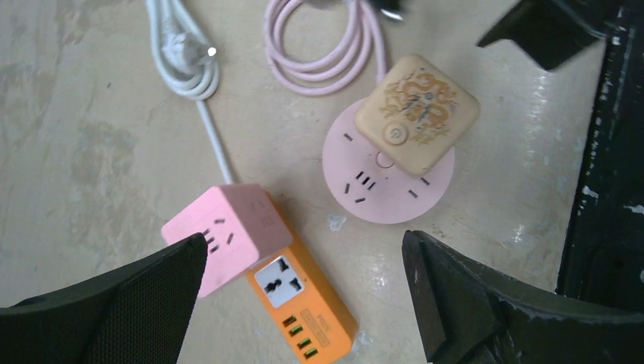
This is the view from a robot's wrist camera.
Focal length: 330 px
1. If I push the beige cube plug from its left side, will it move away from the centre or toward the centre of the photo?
away from the centre
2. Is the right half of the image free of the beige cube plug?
no
